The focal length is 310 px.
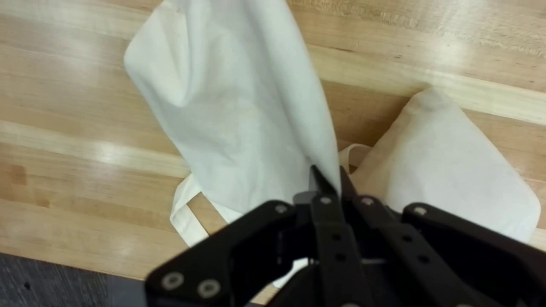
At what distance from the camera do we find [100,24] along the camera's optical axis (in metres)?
0.27

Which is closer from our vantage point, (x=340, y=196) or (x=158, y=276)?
(x=158, y=276)

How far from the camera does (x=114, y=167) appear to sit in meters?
0.33

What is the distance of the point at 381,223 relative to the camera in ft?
0.35

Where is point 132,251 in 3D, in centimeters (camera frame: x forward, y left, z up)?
(38.8, 17.5, -12.2)

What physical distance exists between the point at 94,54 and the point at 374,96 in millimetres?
250

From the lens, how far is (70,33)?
270mm

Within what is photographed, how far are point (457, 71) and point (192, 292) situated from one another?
271 mm

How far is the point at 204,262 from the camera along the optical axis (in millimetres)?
90

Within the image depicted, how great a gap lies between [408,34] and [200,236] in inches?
11.60

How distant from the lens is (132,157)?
325mm

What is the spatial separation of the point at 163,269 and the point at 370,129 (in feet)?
0.79

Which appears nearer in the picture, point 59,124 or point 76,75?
point 76,75

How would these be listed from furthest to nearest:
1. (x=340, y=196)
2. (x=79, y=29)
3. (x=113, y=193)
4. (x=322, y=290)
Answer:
(x=113, y=193), (x=79, y=29), (x=340, y=196), (x=322, y=290)

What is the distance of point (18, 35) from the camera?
27.4cm

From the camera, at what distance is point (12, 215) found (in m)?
0.38

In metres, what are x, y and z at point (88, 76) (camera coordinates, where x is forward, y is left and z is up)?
(0.287, 0.170, 0.071)

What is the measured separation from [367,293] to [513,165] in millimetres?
306

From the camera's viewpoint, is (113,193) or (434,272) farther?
(113,193)

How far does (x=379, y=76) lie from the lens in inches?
10.54

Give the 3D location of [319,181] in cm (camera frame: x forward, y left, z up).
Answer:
(14.8, -2.2, -1.4)

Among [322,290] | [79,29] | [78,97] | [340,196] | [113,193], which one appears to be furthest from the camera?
[113,193]

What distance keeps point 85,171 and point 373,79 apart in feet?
1.01
